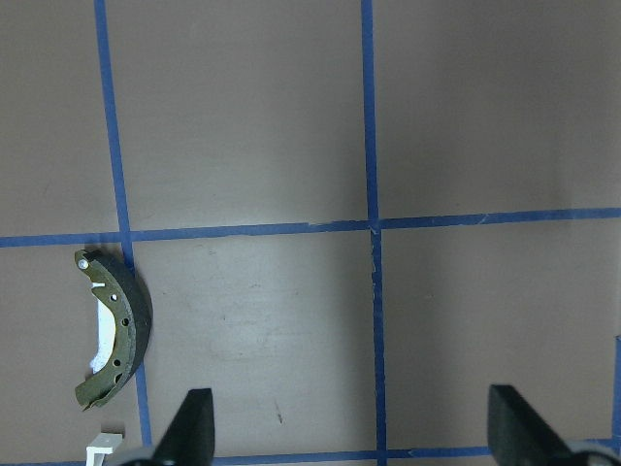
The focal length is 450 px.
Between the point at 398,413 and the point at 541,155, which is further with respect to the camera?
the point at 398,413

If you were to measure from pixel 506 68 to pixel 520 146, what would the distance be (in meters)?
0.072

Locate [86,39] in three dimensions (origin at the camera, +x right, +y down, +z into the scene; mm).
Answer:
(-207, -179, 410)

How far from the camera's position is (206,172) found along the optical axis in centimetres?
42.6

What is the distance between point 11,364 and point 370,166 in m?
0.411

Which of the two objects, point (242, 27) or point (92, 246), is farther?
point (92, 246)

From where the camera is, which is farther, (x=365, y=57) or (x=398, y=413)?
(x=398, y=413)

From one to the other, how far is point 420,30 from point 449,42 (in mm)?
28

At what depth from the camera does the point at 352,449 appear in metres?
0.464

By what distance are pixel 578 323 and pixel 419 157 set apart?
0.228 metres

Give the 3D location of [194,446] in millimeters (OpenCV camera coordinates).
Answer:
(-32, 58, 123)

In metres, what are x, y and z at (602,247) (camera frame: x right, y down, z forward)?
(0.278, 0.012, 0.431)

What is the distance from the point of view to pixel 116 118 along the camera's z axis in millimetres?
420

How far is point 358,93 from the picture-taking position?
41.4cm

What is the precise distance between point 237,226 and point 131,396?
0.208m

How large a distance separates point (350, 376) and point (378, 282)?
0.101 m

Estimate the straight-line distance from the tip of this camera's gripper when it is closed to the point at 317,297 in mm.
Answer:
281

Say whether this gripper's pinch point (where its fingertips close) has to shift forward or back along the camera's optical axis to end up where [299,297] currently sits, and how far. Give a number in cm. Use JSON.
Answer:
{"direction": "forward", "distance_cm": 28.2}

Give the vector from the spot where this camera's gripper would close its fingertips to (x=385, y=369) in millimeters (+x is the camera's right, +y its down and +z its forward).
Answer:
(60, 78, 291)

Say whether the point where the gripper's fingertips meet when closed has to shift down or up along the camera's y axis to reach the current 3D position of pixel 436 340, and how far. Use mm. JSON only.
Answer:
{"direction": "down", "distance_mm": 47}

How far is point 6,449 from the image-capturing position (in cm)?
46.8

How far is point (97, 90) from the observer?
0.416 meters

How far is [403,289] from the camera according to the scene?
0.439 meters

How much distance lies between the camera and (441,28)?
405 millimetres

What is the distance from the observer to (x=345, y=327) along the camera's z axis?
1.461ft
